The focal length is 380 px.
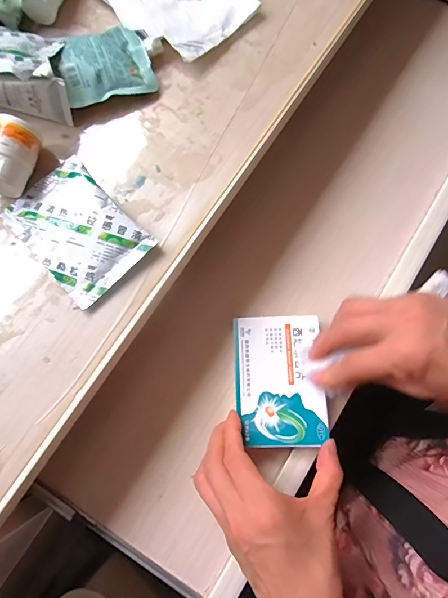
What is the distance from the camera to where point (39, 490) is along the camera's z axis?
0.315m

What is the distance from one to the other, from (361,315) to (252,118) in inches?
6.78

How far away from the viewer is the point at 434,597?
28.3cm

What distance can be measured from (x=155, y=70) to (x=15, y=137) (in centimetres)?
12.3

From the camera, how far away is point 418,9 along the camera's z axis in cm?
43.7

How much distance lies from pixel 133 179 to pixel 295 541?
0.895 feet

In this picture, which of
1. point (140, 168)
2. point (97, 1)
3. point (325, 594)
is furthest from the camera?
point (97, 1)

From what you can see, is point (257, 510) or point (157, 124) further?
point (157, 124)

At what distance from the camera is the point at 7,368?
258 mm

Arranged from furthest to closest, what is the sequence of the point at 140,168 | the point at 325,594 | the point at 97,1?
the point at 97,1 → the point at 140,168 → the point at 325,594

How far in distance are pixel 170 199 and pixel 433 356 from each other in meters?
0.207

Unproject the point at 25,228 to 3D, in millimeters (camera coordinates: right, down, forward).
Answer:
(-141, -50, 274)

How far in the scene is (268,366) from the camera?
0.325 metres

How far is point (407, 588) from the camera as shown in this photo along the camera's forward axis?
0.973 feet

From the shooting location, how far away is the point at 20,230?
0.274 metres

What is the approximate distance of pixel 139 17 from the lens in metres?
0.294

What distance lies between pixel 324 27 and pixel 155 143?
0.175 metres

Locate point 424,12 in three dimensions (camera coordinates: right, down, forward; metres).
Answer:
(0.228, -0.325, 0.437)

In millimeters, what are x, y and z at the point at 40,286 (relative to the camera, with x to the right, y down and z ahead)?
(-127, -9, 267)

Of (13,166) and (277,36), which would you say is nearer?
(13,166)

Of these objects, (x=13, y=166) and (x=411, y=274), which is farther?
(x=411, y=274)

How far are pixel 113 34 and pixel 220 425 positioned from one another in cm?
31.8

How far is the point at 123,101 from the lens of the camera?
29.5 cm
